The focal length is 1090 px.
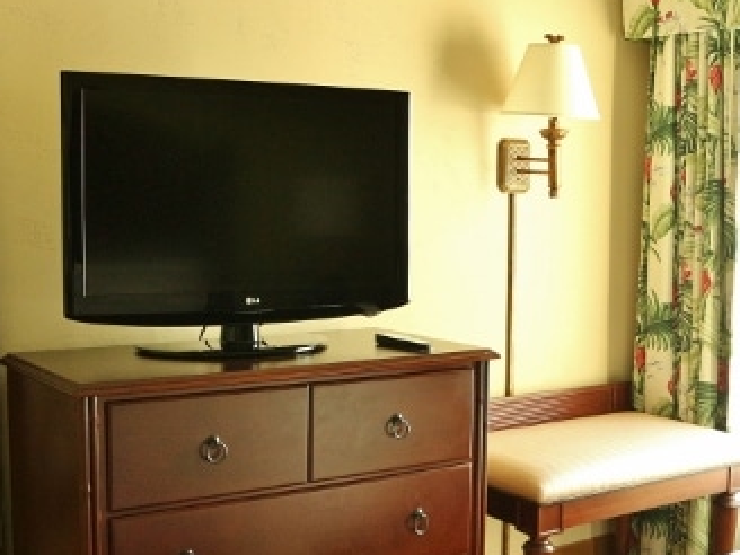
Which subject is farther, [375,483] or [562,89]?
[562,89]

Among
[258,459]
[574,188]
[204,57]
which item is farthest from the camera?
[574,188]

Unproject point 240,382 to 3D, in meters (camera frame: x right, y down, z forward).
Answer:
(-0.27, 0.22, 2.32)

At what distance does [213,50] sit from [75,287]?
31.8 inches

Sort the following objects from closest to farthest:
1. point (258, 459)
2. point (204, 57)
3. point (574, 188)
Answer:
point (258, 459) → point (204, 57) → point (574, 188)

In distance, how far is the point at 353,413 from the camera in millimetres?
2500

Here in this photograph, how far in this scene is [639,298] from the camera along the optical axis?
3.78 meters

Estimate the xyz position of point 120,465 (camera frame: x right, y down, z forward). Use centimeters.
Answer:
(-50, 38, 221)

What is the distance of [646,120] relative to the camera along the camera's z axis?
3.76 meters

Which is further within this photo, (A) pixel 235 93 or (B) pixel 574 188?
(B) pixel 574 188

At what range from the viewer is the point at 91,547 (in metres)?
2.19

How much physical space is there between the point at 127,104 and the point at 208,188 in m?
0.26

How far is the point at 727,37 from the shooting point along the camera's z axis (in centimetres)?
342

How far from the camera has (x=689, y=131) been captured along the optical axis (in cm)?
357

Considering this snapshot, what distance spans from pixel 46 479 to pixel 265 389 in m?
0.52

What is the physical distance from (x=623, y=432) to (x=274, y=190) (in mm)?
1427

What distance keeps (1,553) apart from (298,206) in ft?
3.61

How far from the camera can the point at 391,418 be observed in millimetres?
2563

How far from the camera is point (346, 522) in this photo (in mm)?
2512

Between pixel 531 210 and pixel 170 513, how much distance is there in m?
1.71

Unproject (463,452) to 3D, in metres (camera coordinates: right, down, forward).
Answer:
(0.23, 0.43, 2.70)

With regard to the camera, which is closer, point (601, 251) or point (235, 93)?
point (235, 93)

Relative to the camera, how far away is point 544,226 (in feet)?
11.7
